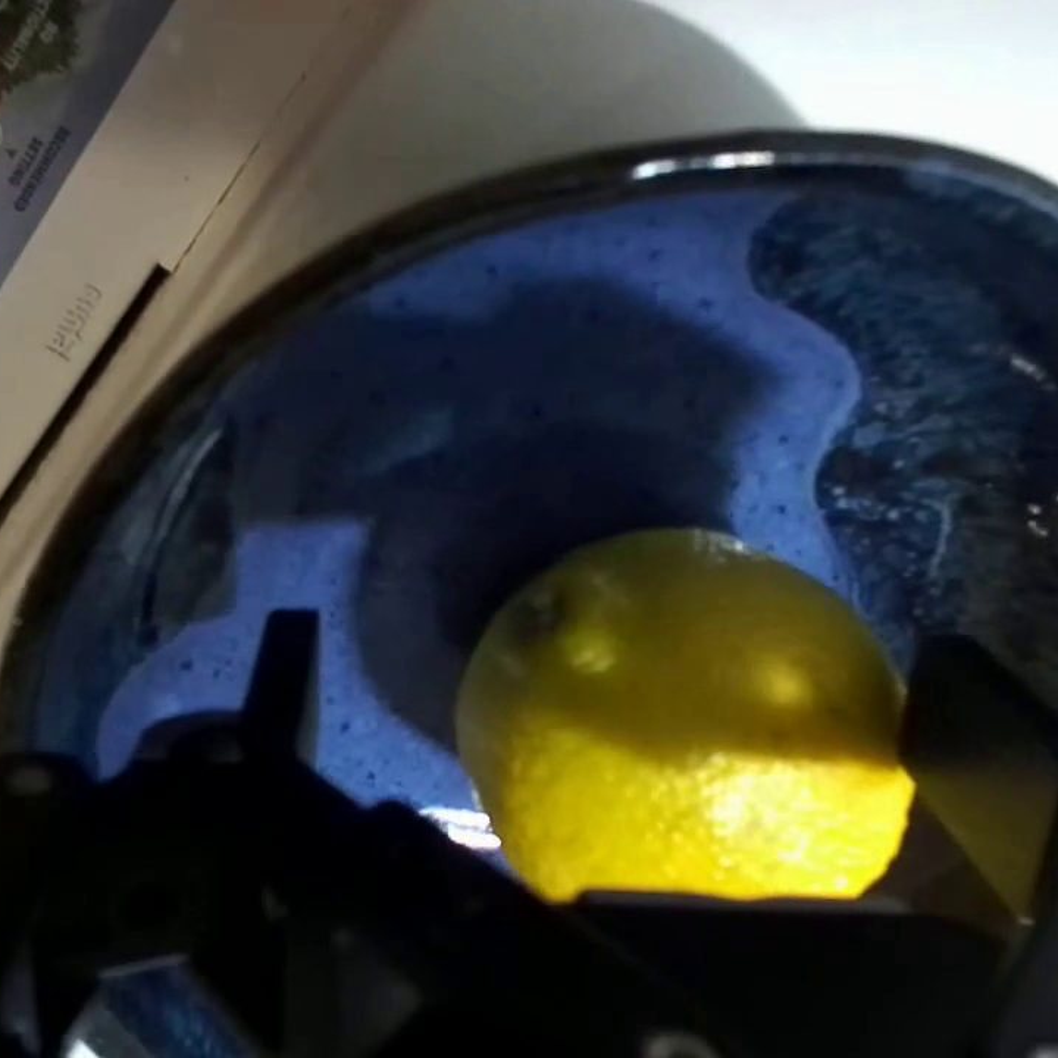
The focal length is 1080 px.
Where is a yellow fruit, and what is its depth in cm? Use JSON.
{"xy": [682, 685], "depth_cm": 15.3}
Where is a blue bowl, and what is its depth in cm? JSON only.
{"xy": [807, 343], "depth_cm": 16.9}
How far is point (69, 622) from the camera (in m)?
0.133
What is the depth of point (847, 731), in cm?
15.3
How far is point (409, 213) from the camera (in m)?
0.111
